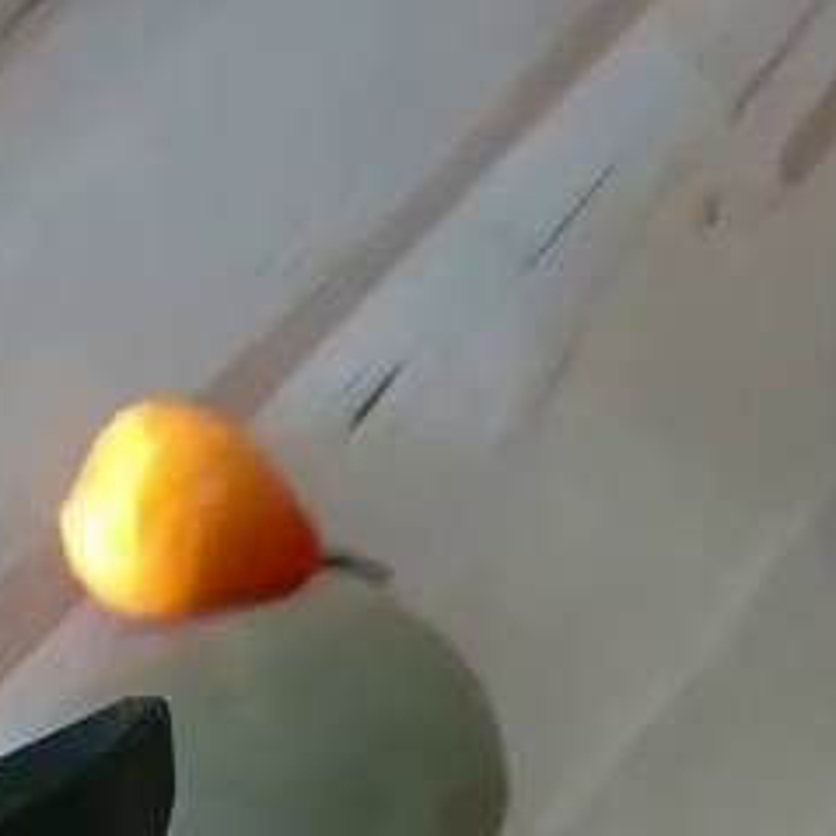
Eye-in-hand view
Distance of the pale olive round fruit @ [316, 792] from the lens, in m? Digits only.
0.140

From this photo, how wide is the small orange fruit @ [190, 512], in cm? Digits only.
3.2

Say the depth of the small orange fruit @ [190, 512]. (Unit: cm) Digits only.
15.3

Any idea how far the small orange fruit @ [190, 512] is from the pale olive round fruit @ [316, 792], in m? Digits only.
0.042

